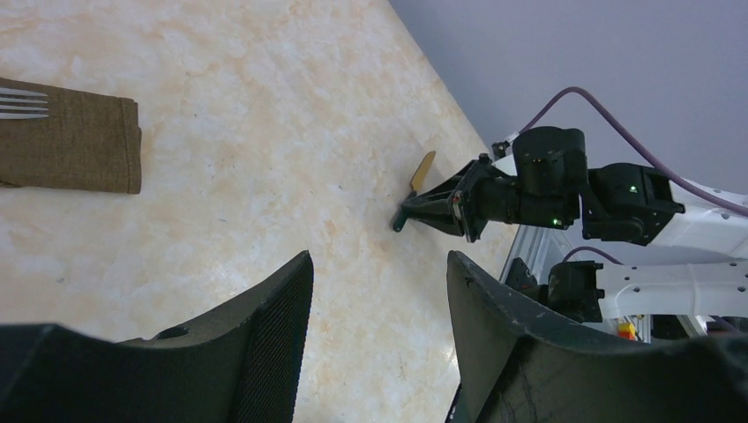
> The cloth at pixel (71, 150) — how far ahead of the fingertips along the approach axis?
13.7 centimetres.
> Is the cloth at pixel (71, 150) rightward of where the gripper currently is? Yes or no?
No.
